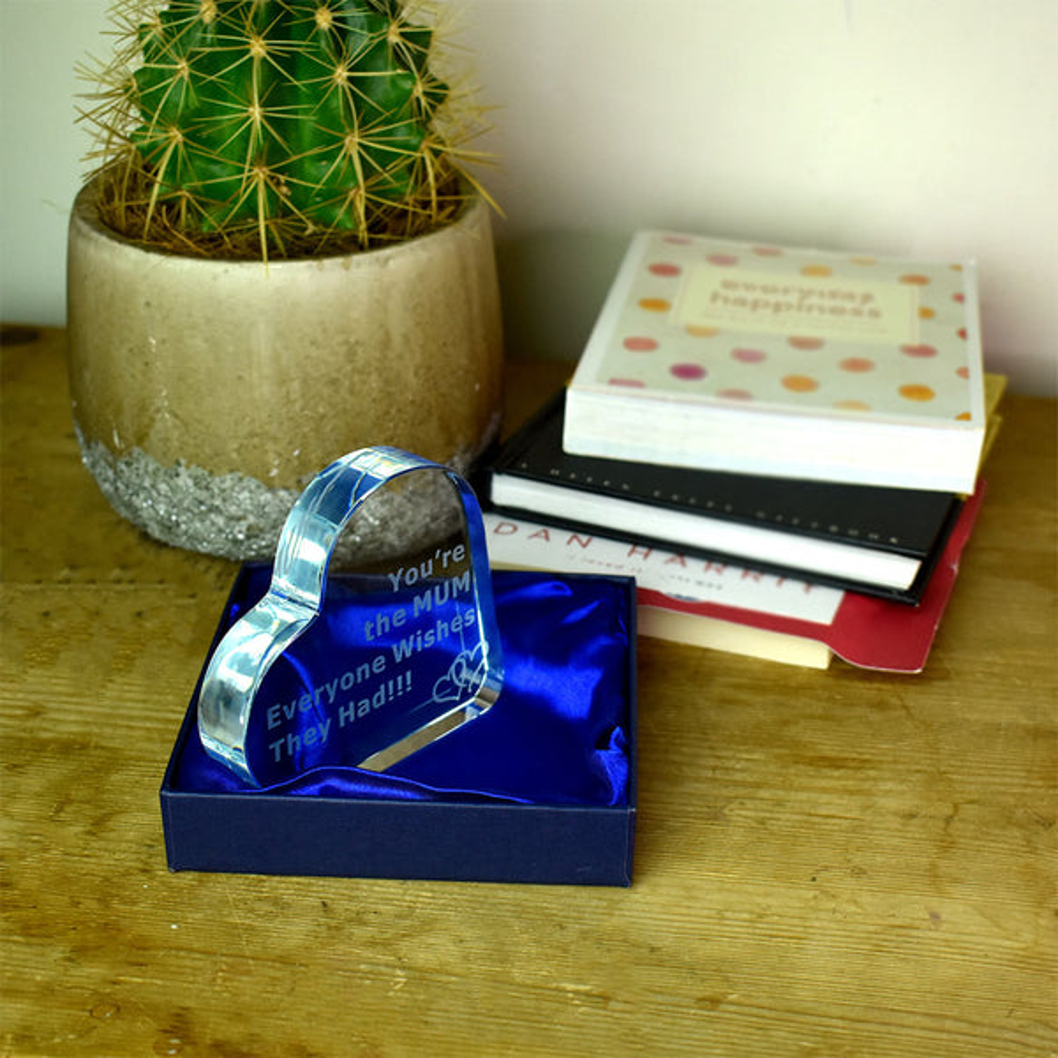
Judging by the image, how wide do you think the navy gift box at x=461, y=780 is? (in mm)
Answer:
around 131 mm
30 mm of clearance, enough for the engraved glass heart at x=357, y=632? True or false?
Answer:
false
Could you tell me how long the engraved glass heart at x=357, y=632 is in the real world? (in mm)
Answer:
around 102 mm
